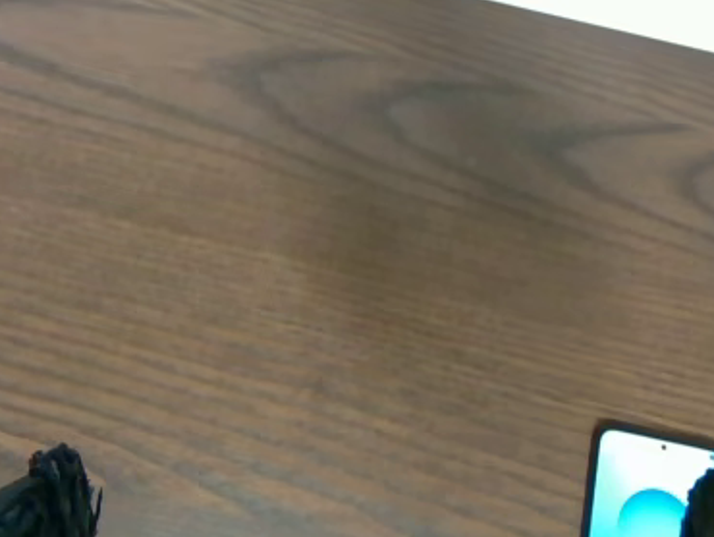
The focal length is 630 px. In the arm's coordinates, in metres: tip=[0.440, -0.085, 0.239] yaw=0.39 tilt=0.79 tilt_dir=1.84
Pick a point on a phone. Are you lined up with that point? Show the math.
Phone: pixel (647, 462)
Spot straight below the gripper: (330, 500)
Offset right in the image ≈ 0.171 m
Offset up in the image ≈ 0.019 m
Image right, in the arm's axes = (cos(yaw), sin(yaw)) = (cos(0.39), sin(0.39)) = (0.925, 0.380)
Image up, in the arm's axes = (-sin(yaw), cos(yaw)) = (-0.380, 0.925)
Move = offset right × image right + offset up × image up = 0.171 × (0.925, 0.380) + 0.019 × (-0.380, 0.925) = (0.151, 0.083) m
Goal = tip + move = (0.440, -0.085) + (0.151, 0.083) = (0.591, -0.002) m
Length of the move = √(0.151² + 0.083²) = 0.172 m
Lined up (within 0.02 m)? 0.172 ≥ 0.02, so no
